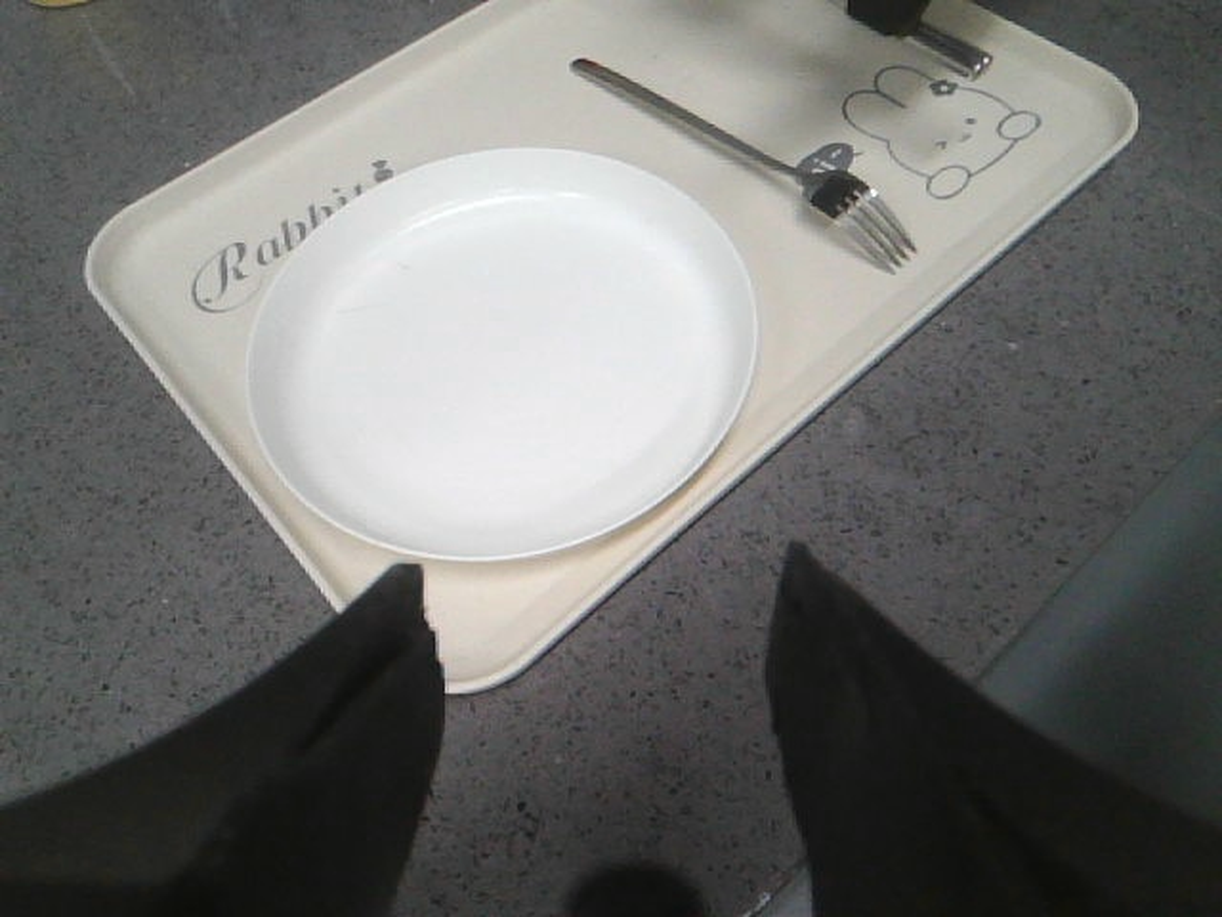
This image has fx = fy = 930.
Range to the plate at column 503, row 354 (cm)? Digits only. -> 35.3
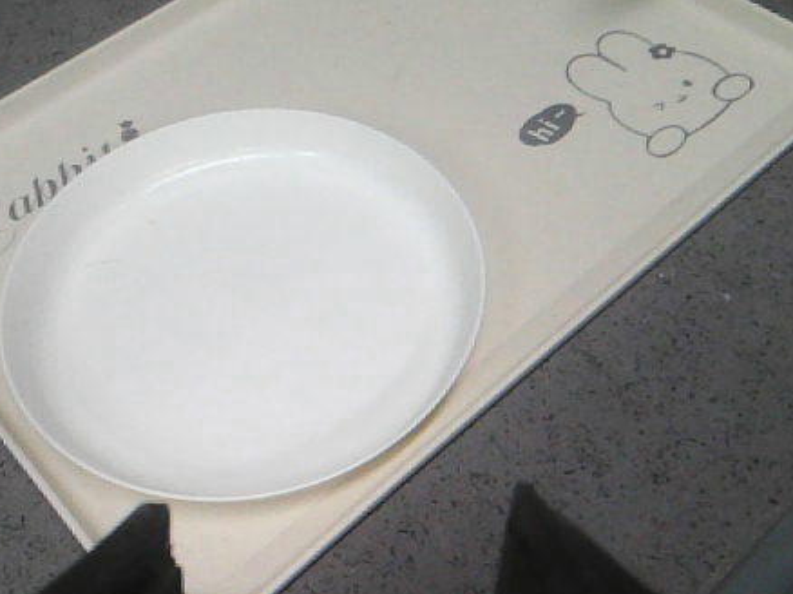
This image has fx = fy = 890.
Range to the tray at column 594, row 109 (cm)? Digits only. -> 40.1
